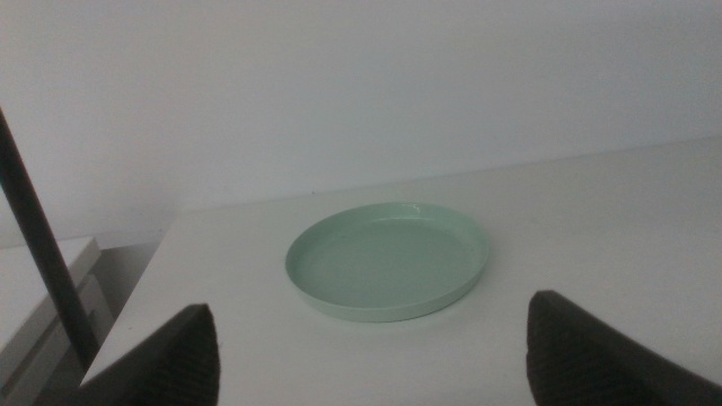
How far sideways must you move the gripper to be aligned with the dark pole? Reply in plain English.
25.1 cm to the left to line up with the dark pole.
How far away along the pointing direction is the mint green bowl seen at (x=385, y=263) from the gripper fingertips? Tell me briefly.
Roughly 31.0 cm ahead of the tips.
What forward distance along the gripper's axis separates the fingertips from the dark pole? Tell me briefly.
25.2 cm from the fingertips.
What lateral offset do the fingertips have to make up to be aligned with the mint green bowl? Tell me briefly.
1.8 cm to the right, more or less.
